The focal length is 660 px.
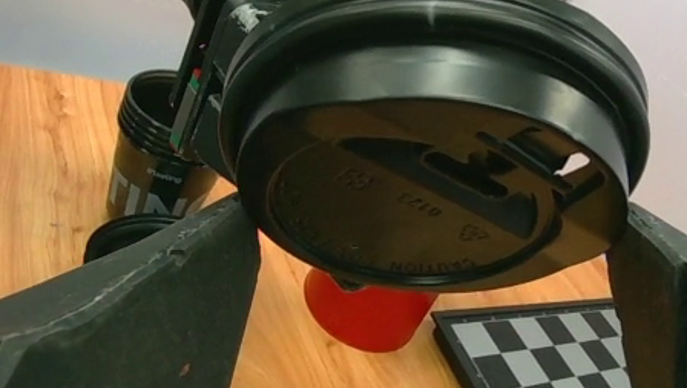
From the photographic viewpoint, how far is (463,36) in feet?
0.341

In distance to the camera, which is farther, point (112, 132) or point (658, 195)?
point (658, 195)

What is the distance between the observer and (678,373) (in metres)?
0.095

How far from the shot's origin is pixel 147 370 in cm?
10.8

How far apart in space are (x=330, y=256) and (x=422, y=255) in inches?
0.82

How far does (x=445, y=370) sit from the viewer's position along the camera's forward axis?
56.7 centimetres

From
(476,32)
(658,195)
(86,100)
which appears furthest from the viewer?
(658,195)

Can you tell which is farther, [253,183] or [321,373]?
[321,373]

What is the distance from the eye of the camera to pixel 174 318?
0.115 metres

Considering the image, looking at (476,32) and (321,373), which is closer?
(476,32)

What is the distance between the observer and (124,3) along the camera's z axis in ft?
2.368

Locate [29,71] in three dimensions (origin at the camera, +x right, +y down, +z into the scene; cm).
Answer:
(-28.9, -11.7, 66.4)

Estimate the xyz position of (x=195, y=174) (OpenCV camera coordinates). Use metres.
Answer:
(-0.103, -0.016, 0.498)

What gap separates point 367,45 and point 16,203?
490mm

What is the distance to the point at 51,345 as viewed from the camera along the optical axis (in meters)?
0.084

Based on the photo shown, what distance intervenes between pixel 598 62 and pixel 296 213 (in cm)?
6.7

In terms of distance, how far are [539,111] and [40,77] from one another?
65.0 cm

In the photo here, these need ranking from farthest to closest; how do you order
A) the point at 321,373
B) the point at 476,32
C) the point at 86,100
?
1. the point at 86,100
2. the point at 321,373
3. the point at 476,32

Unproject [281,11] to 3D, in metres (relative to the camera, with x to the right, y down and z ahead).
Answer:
(-0.011, -0.032, 0.116)

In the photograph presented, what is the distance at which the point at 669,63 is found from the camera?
76.1 cm

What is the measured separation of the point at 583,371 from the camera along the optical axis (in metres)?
0.604

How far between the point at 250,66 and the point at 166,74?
0.439 meters

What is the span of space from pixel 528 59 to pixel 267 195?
0.058 metres
